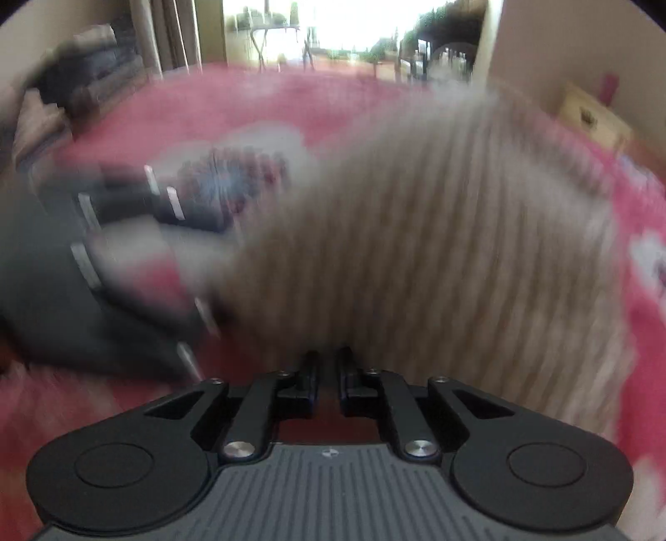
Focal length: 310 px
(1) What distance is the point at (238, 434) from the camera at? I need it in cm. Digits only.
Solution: 6.1
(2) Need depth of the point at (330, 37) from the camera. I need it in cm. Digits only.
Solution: 229.5
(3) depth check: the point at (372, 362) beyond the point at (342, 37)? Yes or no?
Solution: No.
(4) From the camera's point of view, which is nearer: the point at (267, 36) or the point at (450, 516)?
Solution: point at (450, 516)
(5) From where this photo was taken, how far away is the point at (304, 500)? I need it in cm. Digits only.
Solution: 4.3
